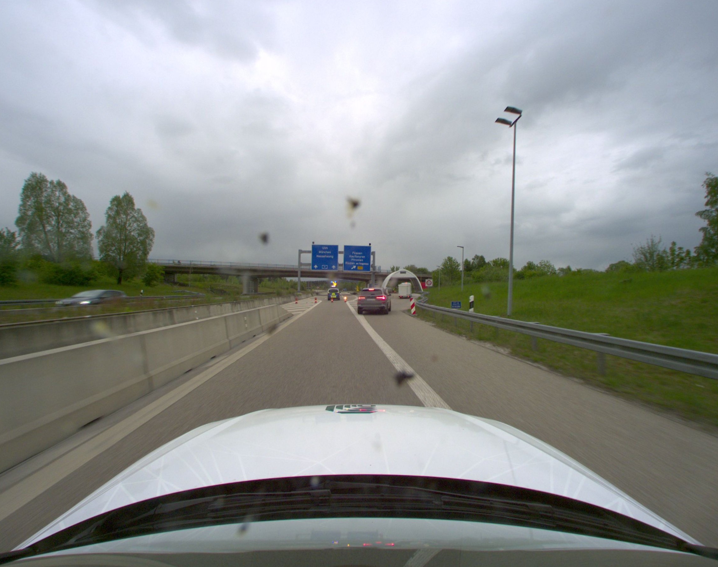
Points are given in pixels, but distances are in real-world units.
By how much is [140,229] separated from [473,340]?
55237 mm

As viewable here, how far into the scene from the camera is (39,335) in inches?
262

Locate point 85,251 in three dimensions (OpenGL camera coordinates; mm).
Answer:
(-37844, 4319, -40909)

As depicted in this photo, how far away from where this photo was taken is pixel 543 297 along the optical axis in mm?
20325

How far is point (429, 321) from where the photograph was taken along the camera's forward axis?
1532 centimetres

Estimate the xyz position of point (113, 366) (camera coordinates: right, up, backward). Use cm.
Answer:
(-325, -108, -391)

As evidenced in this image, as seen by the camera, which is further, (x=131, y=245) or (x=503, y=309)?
(x=131, y=245)

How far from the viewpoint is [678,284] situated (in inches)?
559

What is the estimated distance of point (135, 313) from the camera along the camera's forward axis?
10.4 m

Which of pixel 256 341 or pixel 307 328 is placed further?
pixel 307 328

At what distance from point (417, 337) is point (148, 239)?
53.4 m

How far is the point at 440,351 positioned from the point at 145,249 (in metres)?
55.0

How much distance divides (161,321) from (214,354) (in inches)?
242

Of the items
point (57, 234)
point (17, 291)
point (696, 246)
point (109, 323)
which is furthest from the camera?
point (57, 234)

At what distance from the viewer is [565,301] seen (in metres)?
17.6

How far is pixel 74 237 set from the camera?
1535 inches

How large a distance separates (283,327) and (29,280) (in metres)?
39.6

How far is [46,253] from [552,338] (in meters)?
52.5

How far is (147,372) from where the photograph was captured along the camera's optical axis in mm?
4538

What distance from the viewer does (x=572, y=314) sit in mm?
13692

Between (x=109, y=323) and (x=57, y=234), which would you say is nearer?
(x=109, y=323)

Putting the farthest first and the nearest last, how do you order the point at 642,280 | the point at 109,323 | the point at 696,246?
the point at 696,246, the point at 642,280, the point at 109,323

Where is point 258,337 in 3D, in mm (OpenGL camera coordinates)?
(-3413, -1797, -10158)
